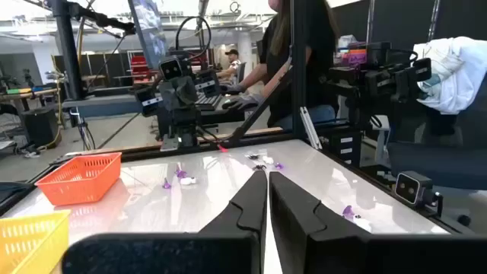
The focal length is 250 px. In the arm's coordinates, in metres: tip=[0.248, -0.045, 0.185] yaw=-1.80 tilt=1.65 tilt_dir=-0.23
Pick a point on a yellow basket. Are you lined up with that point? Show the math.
Yellow basket: pixel (46, 246)
Where the gripper would land if lowered straight down: below the image
Offset right in the image ≈ -0.270 m
Offset up in the image ≈ 0.157 m
Image right, in the arm's axes = (cos(yaw), sin(yaw)) = (cos(-1.80), sin(-1.80)) = (-0.227, -0.974)
Image up, in the arm's axes = (-sin(yaw), cos(yaw)) = (0.974, -0.227)
Move = offset right × image right + offset up × image up = -0.270 × (-0.227, -0.974) + 0.157 × (0.974, -0.227) = (0.214, 0.227) m
Goal = tip + move = (0.248, -0.045) + (0.214, 0.227) = (0.462, 0.182) m
Length of the move = √(0.214² + 0.227²) = 0.312 m
Lined up (within 0.02 m)? 0.312 ≥ 0.02, so no
